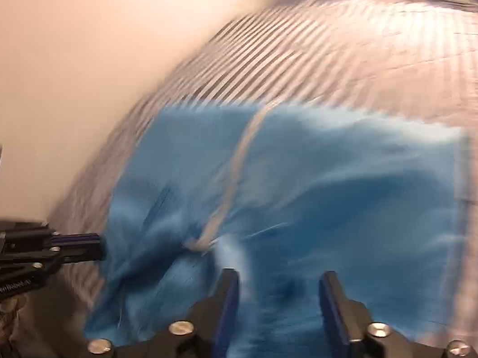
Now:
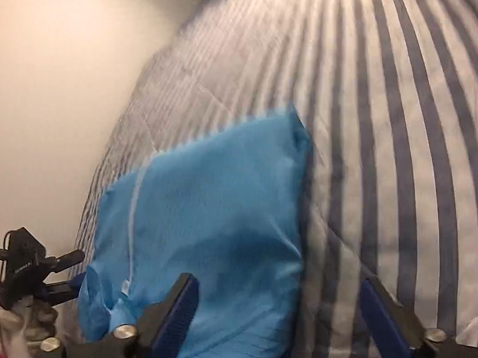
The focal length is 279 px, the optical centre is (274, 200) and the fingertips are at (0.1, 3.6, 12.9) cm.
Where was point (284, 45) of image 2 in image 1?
[413, 75]
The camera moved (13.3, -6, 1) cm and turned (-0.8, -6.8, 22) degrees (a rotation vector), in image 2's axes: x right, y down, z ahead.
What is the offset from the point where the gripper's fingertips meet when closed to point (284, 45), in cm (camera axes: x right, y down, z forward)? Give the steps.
In image 1: (413, 75)
Lens distortion: too large to triangulate
Depth ~ 27.7 cm
Right of the camera ~ 1.1 cm
Down from the camera ~ -17.4 cm
From the fingertips = (right, down, depth) - fingertips = (1.1, -17.4, 27.7) - (0.1, 3.6, 12.9) = (1.0, -21.0, 14.8) cm
Would closing now pinch that exact spot? no
